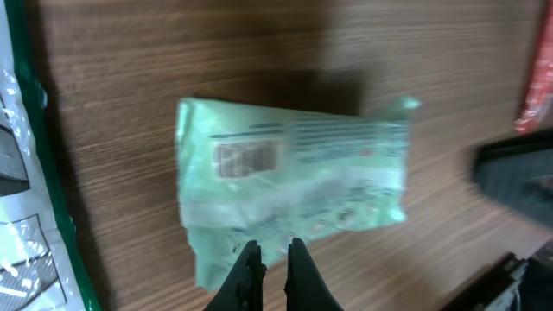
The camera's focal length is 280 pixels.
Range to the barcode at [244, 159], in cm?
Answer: 11.1
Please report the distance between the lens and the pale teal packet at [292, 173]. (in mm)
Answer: 119
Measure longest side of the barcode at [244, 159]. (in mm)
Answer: 25
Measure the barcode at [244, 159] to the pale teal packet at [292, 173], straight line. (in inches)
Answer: 0.9
